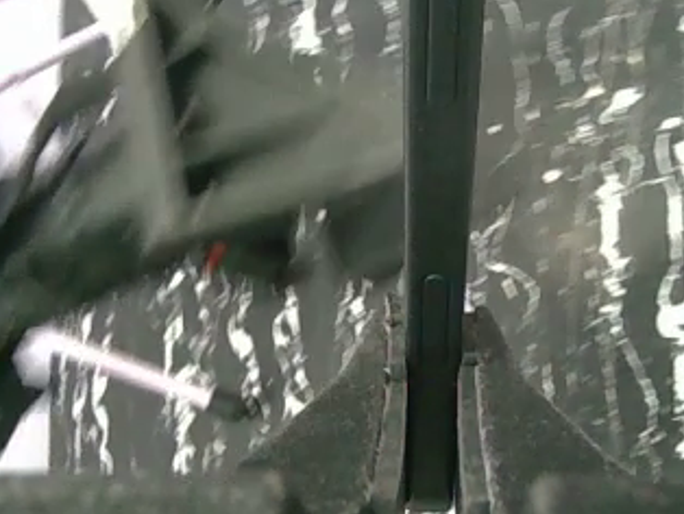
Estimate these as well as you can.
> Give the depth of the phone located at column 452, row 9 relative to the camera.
About 8.4 centimetres
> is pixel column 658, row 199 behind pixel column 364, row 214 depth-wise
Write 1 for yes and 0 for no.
1
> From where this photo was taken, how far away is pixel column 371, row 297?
About 53.9 centimetres
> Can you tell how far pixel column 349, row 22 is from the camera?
About 56.9 centimetres
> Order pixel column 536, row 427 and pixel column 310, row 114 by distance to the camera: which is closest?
Pixel column 536, row 427
